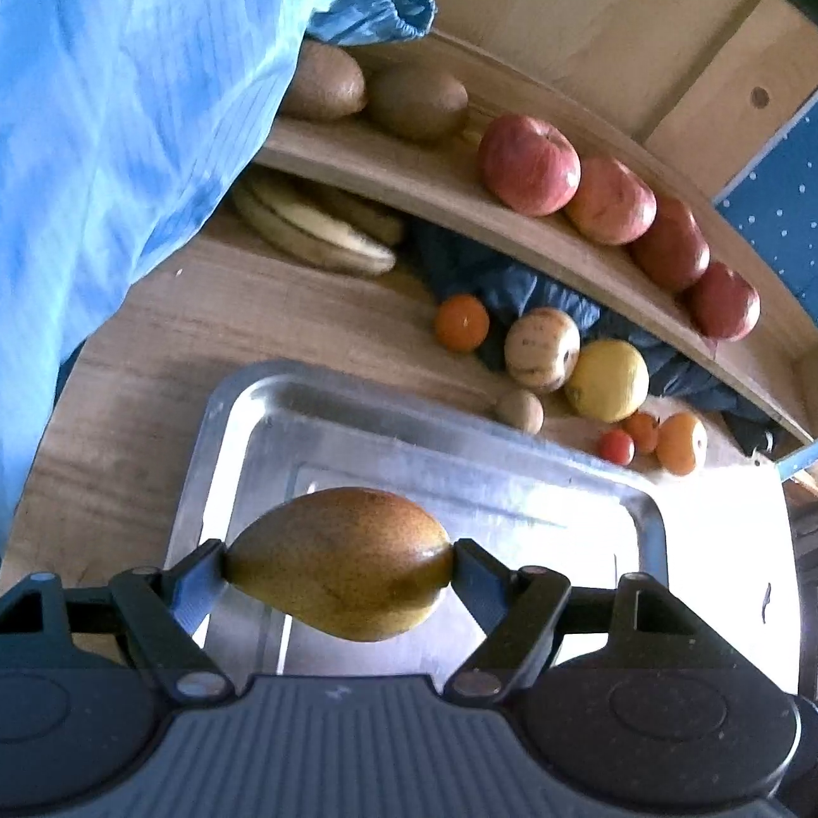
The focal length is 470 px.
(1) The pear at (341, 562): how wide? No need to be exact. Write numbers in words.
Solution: Six centimetres.
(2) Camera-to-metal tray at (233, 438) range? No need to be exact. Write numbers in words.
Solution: Twenty centimetres.
